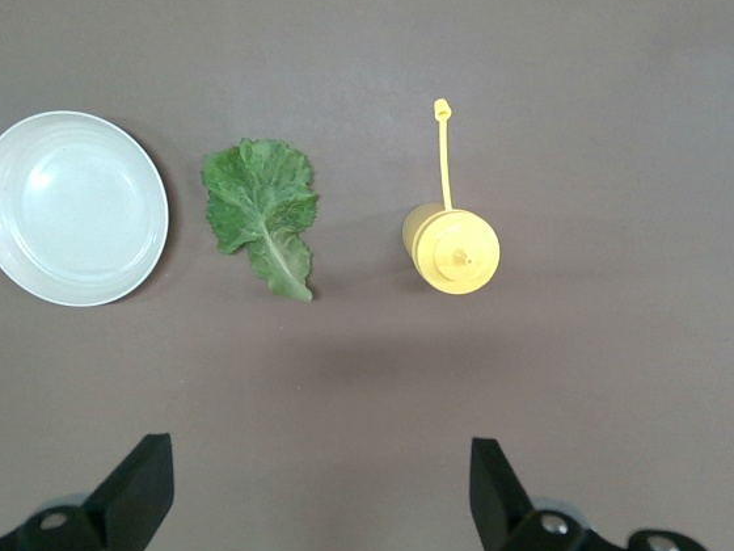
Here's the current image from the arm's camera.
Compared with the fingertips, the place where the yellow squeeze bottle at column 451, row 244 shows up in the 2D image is higher.
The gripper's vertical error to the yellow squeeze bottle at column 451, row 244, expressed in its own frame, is 2.0 inches up.
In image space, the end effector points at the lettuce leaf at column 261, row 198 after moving up.
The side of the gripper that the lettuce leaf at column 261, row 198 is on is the left.
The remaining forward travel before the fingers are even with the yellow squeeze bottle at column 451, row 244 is 8.2 inches.
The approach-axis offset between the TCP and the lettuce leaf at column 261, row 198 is 14.5 inches.
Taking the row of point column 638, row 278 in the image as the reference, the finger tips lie below it.
